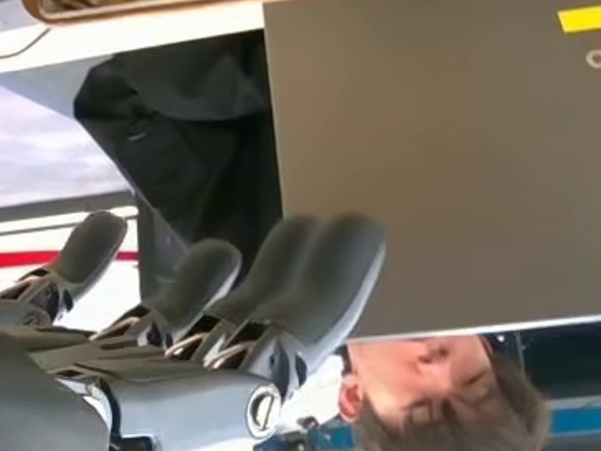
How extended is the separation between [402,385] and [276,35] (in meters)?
0.48

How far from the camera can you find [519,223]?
31.0 centimetres

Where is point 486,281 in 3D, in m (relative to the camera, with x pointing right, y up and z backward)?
(0.074, -0.022, -0.301)

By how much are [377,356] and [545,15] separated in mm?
480

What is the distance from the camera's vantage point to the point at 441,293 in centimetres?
30.0

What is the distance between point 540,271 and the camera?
302 millimetres

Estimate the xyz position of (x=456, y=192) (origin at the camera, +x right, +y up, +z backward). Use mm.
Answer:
(66, 15, -317)

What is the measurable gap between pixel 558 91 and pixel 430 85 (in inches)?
2.22

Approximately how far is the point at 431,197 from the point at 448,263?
0.100 ft

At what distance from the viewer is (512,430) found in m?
0.72

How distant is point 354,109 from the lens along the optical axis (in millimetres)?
336

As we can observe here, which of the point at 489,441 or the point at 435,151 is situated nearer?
the point at 435,151

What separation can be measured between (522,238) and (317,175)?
0.09 meters

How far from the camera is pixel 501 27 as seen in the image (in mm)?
349

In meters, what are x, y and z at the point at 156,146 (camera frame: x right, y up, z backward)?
(-0.168, 0.092, -0.810)

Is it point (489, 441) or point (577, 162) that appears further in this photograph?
point (489, 441)

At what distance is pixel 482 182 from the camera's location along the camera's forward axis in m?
0.32

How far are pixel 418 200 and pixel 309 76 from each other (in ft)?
0.27

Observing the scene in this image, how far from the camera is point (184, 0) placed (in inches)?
4.94

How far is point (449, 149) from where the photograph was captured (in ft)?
1.07
